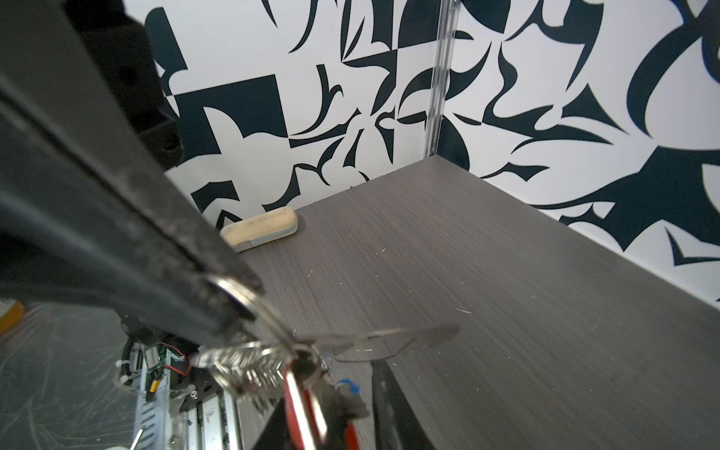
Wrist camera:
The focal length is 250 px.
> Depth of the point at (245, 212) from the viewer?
It's roughly 703 mm from the lens.
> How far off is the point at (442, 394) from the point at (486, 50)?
Best guess: 712 mm.
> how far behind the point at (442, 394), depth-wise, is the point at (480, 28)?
The point at (480, 28) sits 268 mm further back.
